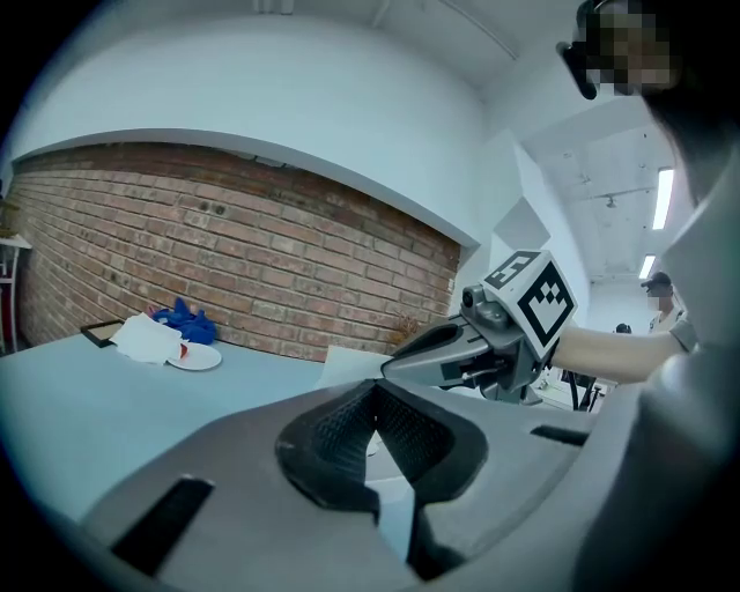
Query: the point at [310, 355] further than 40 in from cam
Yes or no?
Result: No.
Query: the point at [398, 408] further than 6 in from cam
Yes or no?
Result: No.
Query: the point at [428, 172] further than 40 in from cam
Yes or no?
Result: No.
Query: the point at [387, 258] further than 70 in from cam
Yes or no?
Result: No.
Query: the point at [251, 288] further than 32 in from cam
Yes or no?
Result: No.
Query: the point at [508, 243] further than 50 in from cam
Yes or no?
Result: No.
